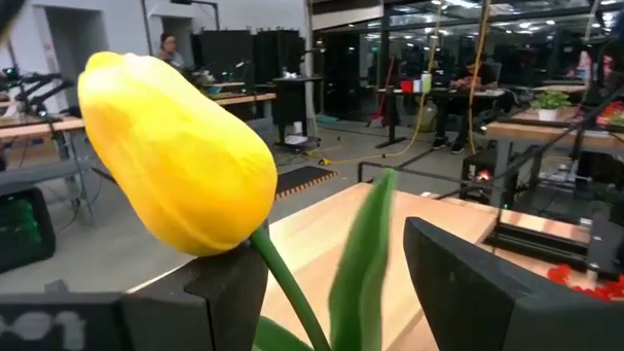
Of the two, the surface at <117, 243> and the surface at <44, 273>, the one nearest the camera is the surface at <44, 273>.
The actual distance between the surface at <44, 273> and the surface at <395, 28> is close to 4.78 metres.
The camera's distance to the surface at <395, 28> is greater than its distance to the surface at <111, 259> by 2.55 metres.
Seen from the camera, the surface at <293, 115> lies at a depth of 4.38 metres.
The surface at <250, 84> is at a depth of 3.94 metres.
